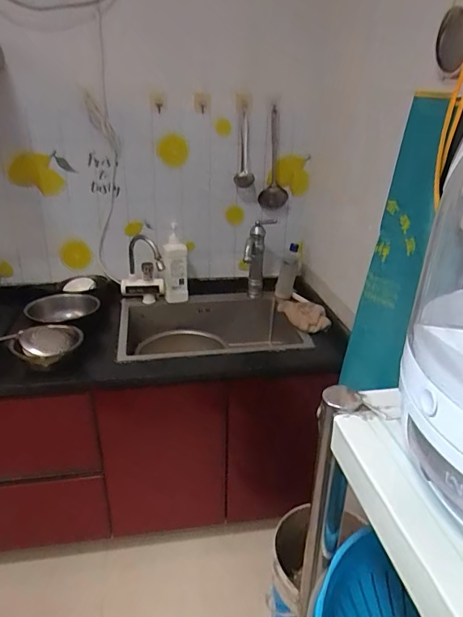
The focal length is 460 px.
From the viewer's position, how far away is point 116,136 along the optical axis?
57.38 inches

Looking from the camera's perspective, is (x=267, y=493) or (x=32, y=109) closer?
(x=32, y=109)

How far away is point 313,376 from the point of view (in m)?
1.298

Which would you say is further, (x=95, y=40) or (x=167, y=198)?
(x=167, y=198)

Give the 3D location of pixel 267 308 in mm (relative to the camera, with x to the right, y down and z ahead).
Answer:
(136, 2, 1719)

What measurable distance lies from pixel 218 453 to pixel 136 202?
3.103 ft

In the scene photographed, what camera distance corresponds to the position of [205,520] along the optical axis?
164.8 centimetres

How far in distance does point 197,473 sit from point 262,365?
0.594 m

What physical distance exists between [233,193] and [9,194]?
0.743 metres

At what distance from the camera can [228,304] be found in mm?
1780

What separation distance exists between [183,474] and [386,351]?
3.366 feet

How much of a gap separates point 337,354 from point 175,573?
98.8 cm

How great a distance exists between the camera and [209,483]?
1676 mm

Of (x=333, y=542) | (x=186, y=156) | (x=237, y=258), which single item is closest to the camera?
(x=333, y=542)

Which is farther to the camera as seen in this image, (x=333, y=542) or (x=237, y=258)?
(x=237, y=258)

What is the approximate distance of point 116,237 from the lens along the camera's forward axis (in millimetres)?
1606

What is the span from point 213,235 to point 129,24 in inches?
27.30

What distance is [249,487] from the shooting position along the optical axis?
1.595 metres

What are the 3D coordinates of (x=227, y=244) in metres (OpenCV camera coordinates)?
(-0.016, -0.230, 1.649)

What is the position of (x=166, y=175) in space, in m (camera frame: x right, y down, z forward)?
(-0.222, -0.454, 1.550)

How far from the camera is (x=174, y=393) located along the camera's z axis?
5.700 feet

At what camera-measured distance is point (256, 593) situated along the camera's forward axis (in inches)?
58.26

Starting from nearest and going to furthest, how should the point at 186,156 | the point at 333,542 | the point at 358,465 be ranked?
the point at 358,465
the point at 333,542
the point at 186,156
